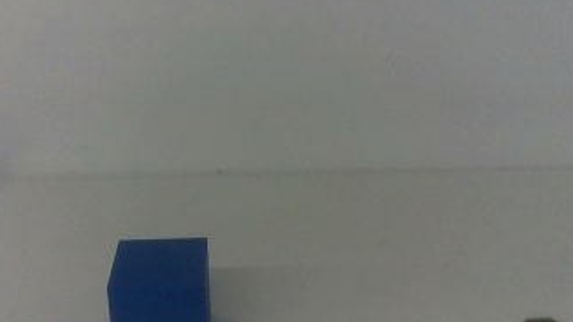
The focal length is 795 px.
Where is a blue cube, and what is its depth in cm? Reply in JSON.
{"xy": [162, 301], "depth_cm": 40.7}
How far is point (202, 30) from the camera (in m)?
0.60
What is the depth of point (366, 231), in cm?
55.8
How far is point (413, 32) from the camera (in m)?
0.60
